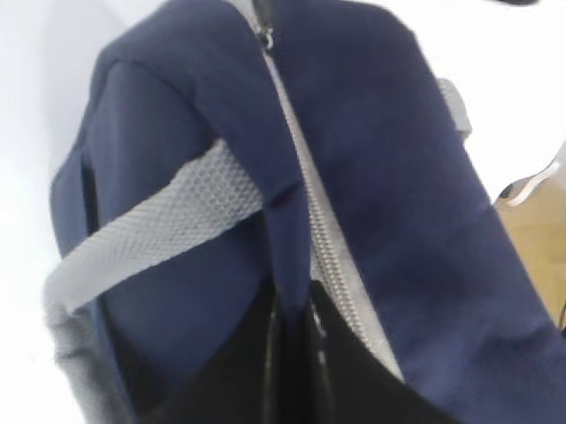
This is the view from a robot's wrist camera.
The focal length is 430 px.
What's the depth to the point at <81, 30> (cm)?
About 28.6 cm.
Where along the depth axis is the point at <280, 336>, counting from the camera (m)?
About 0.092 m.
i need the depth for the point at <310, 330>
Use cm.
About 9.0 cm.
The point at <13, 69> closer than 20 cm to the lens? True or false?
False.
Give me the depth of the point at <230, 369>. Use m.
About 0.076 m.
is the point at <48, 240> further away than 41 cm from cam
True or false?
False.
